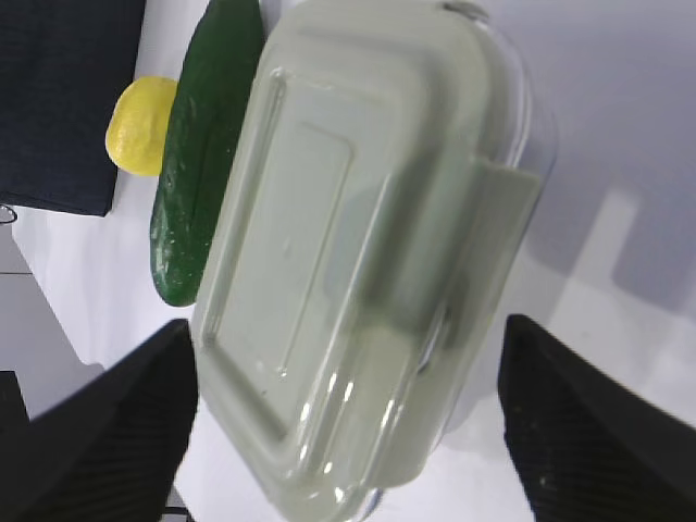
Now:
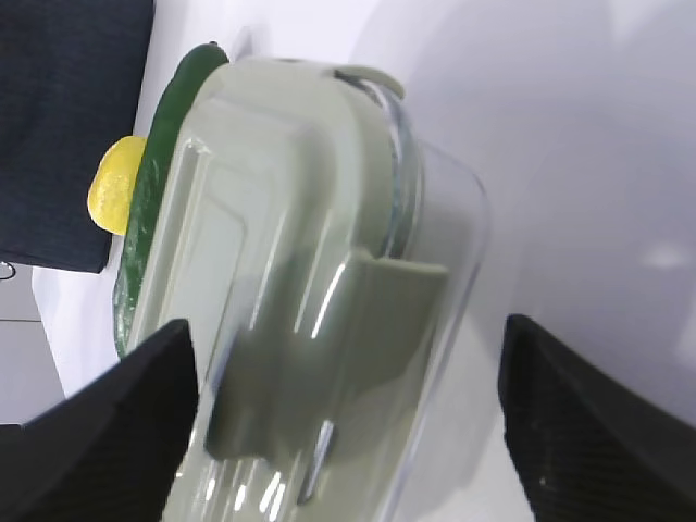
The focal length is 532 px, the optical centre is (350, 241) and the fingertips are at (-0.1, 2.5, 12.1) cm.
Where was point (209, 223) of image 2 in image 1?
[304, 147]
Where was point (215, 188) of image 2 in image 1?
[311, 114]
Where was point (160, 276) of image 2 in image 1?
[245, 202]
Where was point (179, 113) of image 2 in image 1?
[215, 52]
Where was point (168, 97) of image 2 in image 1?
[200, 35]
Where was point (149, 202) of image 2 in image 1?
[187, 139]
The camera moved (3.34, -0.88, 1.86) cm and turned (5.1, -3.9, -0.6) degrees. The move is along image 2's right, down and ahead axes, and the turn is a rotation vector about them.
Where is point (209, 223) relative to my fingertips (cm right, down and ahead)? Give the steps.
Match in image 1: (304, 147)
Lens distortion: small
Corrected for the turn = (304, 147) rotated by (-5.1, 3.9, 0.6) degrees = (341, 195)
Parallax in x = 341 − 209 = 132 px
Pixels from centre = 341 − 350 = -9 px
Depth = (focal length × move right − pixels from centre × move ahead) ÷ parallax = (532 × 3.34 − (-9) × 1.86) ÷ 132 = (1776.88 − (-16.74)) ÷ 132 = 1793.62 ÷ 132 = 13.6 cm
Right of the camera = (x − centre x) × depth ÷ focal length = (209 − 350) × 13.6 ÷ 532 = -3.6 cm
Down from the camera = (y − centre y) × depth ÷ focal length = (223 − 241) × 13.6 ÷ 532 = -0.5 cm
From the fingertips = (right, down, depth) − fingertips = (-3.6, -0.5, 13.6) − (-0.1, 2.5, 12.1) = (-3.5, -3.0, 1.5) cm
Between the fingers? no
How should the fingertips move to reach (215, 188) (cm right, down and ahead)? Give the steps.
Match in image 1: (311, 114)
Lens distortion: small
Corrected for the turn = (311, 114) rotated by (-5.1, 3.9, 0.6) degrees = (349, 163)
Parallax in x = 349 − 215 = 134 px
Pixels from centre = 349 − 350 = -1 px
Depth = (focal length × move right − pixels from centre × move ahead) ÷ parallax = (532 × 3.34 − (-1) × 1.86) ÷ 134 = (1776.88 − (-1.86)) ÷ 134 = 1778.74 ÷ 134 = 13.3 cm
Right of the camera = (x − centre x) × depth ÷ focal length = (215 − 350) × 13.3 ÷ 532 = -3.4 cm
Down from the camera = (y − centre y) × depth ÷ focal length = (188 − 241) × 13.3 ÷ 532 = -1.3 cm
From the fingertips = (right, down, depth) − fingertips = (-3.4, -1.3, 13.3) − (-0.1, 2.5, 12.1) = (-3.3, -3.8, 1.2) cm
Between the fingers? no
